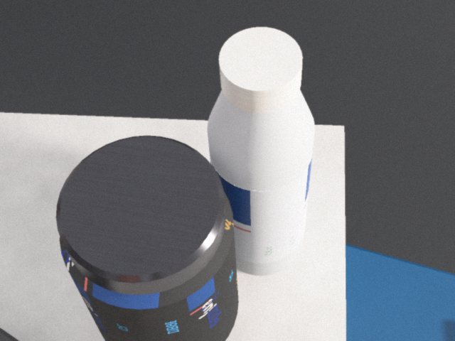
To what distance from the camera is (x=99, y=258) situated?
0.27 meters

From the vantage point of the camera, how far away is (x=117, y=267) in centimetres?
26.8

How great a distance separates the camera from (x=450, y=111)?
74.2 cm

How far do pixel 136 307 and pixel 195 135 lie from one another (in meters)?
0.16

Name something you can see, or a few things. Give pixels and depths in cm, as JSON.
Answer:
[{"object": "jar", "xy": [151, 241], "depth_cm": 27.3}]

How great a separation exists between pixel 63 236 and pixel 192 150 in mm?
59

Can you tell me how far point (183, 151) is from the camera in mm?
293

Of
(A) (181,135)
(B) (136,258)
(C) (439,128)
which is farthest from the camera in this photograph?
(C) (439,128)

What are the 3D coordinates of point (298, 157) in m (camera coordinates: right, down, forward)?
(0.028, -0.005, 0.296)

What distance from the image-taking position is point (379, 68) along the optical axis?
0.72 metres

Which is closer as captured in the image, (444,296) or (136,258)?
(136,258)

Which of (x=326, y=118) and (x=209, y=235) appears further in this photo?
(x=326, y=118)

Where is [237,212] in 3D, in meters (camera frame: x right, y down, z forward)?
(0.005, 0.018, 0.327)

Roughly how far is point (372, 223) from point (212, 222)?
28.53 inches

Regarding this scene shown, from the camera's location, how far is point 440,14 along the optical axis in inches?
25.33

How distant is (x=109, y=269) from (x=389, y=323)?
159 mm

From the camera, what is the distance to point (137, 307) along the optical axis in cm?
28.0

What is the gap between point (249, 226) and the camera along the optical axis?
0.33m
